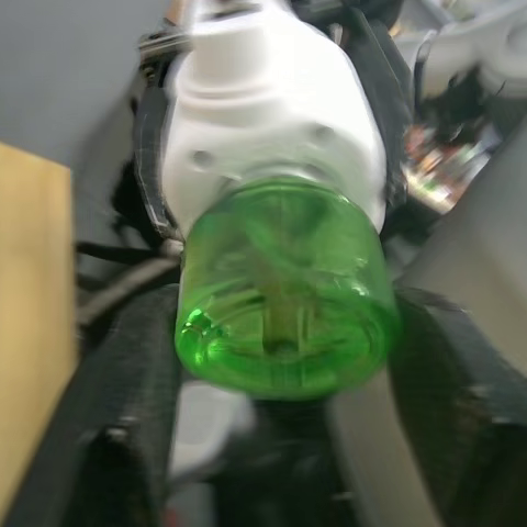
* **the half-hidden green bottle seen at (279,343) est. width:** 4 cm.
* **depth reading for the half-hidden green bottle seen at (279,343):** 8 cm.
